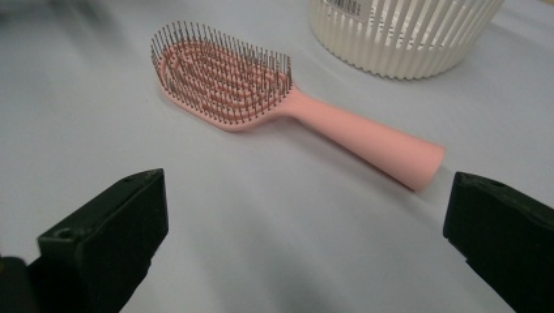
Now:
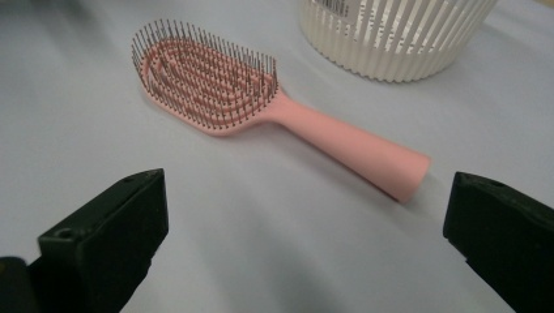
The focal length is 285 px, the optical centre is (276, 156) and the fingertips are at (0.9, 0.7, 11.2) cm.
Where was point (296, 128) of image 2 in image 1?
[312, 122]
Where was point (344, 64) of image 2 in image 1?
[355, 63]
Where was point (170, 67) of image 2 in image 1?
[187, 66]
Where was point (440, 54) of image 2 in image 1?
[450, 52]
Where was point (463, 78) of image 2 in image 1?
[473, 75]
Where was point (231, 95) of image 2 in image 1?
[247, 92]
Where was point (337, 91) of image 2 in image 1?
[349, 89]
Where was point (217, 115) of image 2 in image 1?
[233, 111]
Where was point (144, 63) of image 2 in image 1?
[162, 62]
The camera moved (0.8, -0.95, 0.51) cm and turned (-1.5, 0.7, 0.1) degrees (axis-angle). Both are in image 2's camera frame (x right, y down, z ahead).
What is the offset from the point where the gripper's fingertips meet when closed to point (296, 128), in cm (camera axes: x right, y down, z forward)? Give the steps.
In image 1: (312, 122)
Lens distortion: small
Without the rotation = (312, 122) rotated by (1.5, -0.7, -0.1) degrees = (309, 114)
Shift in y = 114 - 128 = -14 px
Pixels from centre = 114 - 156 = -42 px
Depth = (focal length * move down - pixels from centre * move ahead) / shift = (285 * (-0.95) - (-42) * 0.51) / (-14) = (-270.75 - (-21.42)) / (-14) = -249.33 / (-14) = 17.8 cm
Right of the camera = (x - centre x) * depth / focal length = (296 - 276) * 17.8 / 285 = 1.2 cm
Down from the camera = (y - centre y) * depth / focal length = (128 - 156) * 17.8 / 285 = -1.7 cm
From the fingertips = (right, down, depth) - fingertips = (1.2, -1.7, 17.8) - (0.9, 0.7, 11.2) = (0.3, -2.4, 6.6) cm
Between the fingers? no
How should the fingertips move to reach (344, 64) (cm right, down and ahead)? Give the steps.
In image 1: (355, 63)
Lens distortion: small
Without the rotation = (355, 63) rotated by (1.5, -0.7, -0.1) degrees = (352, 55)
Shift in y = 55 - 64 = -9 px, too small to triangulate
Estimated depth ~ 23.2 cm
Right of the camera = (x - centre x) * depth / focal length = (344 - 276) * 23.2 / 285 = 5.5 cm
Down from the camera = (y - centre y) * depth / focal length = (64 - 156) * 23.2 / 285 = -7.5 cm
From the fingertips = (right, down, depth) - fingertips = (5.5, -7.5, 23.2) - (0.9, 0.7, 11.2) = (4.6, -8.2, 12.0) cm
Between the fingers? no
